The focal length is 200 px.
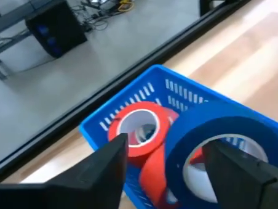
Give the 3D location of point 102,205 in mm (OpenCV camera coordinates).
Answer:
(-12, 34, 66)

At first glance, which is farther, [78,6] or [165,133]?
[78,6]

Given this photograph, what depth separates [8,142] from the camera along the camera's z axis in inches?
59.13

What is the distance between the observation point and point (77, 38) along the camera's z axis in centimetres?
205.2

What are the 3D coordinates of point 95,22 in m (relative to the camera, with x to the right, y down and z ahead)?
(-0.518, -0.983, 2.426)

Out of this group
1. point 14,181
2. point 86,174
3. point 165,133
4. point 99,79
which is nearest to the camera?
point 86,174

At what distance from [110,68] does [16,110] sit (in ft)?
2.905

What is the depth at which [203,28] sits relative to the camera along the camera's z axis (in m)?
0.355

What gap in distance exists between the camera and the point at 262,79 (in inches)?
10.03

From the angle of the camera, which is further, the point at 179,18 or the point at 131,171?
the point at 179,18

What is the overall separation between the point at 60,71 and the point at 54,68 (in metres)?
0.139

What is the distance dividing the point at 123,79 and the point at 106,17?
2454 millimetres

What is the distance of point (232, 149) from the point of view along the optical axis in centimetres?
8.3

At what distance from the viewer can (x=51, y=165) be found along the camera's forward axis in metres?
0.271

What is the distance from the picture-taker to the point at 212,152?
3.53 inches

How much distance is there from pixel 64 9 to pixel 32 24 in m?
0.312

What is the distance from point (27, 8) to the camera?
5.889 ft

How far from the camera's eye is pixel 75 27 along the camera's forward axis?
6.519 feet

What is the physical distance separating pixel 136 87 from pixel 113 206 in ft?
0.533

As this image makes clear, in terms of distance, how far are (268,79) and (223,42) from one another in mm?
109

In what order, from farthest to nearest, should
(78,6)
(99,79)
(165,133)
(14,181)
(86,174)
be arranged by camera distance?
(78,6) → (99,79) → (14,181) → (165,133) → (86,174)

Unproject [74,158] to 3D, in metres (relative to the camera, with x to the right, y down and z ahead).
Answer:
(-0.086, 0.071, 0.267)

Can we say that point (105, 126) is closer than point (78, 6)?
Yes
